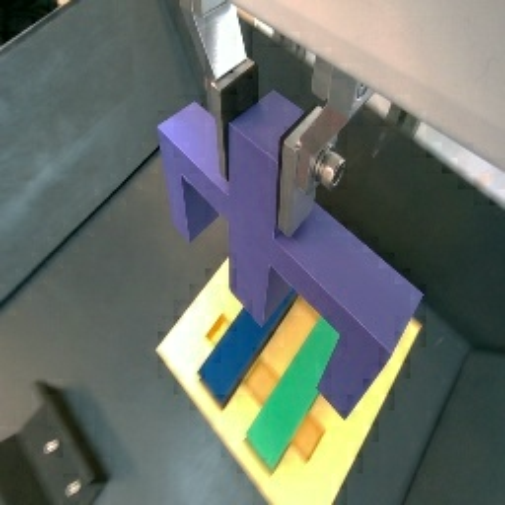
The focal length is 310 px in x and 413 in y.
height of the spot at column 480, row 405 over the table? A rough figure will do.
33 millimetres
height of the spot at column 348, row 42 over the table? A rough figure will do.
380 millimetres
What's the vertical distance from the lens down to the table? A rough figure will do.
426 millimetres
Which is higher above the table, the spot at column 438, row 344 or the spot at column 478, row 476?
the spot at column 478, row 476
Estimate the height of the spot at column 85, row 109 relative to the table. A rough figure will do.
76 millimetres
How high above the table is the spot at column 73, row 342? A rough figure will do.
0 millimetres
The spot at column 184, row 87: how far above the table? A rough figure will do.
29 millimetres
